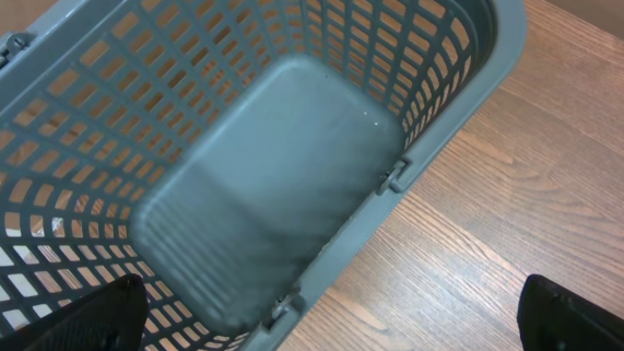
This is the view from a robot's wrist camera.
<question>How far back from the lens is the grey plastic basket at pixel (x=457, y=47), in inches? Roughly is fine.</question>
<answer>11</answer>
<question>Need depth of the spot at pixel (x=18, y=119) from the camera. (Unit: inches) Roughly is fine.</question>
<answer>11</answer>
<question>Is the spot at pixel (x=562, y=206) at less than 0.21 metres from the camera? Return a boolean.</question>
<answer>false</answer>
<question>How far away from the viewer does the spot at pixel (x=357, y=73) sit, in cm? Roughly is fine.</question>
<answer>46</answer>
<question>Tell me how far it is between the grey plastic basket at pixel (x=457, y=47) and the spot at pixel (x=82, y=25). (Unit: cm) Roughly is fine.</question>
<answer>28</answer>
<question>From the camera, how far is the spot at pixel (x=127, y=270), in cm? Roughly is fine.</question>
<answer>42</answer>
